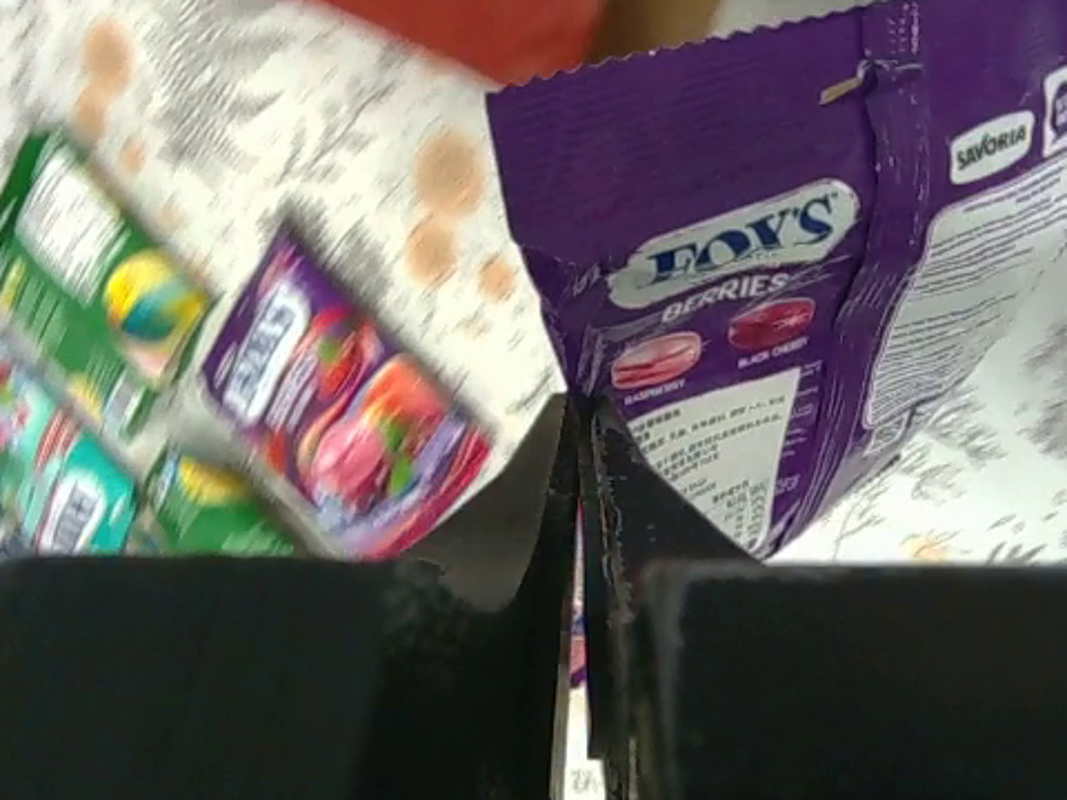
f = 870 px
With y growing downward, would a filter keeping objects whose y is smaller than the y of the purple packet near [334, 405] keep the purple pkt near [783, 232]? yes
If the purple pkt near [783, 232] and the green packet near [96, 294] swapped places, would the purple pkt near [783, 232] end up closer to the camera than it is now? no
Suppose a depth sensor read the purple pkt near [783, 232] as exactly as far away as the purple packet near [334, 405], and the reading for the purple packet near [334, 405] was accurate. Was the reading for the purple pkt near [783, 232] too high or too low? too high
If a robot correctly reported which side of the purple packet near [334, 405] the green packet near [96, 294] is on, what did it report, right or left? left
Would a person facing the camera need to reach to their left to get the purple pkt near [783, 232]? yes
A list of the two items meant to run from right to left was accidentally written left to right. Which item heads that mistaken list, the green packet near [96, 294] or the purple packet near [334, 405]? the green packet
